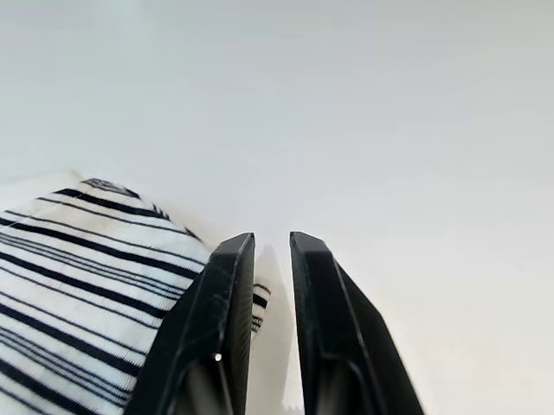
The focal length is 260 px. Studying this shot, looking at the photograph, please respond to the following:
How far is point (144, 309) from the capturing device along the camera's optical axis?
98 millimetres

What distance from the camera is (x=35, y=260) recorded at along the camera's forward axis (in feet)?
0.359

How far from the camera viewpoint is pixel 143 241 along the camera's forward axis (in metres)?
0.117

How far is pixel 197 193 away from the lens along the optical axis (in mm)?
142

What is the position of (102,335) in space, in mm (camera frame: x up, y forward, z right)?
(-40, 92, -61)

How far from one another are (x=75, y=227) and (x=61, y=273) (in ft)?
0.078

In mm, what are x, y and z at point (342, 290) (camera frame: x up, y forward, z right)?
(-16, 63, 16)

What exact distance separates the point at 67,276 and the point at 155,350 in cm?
7.3

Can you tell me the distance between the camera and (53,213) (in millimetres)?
125

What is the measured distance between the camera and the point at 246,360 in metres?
0.070

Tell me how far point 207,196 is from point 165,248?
1.49 inches

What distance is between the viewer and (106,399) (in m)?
0.081

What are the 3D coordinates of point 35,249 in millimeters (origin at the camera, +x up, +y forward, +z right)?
(-11, 113, -103)

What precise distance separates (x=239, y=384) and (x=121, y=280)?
0.225 ft

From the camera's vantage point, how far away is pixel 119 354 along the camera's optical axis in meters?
0.088

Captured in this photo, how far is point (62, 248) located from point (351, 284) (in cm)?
12.0

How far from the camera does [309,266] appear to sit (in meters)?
0.069

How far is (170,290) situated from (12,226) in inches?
3.38
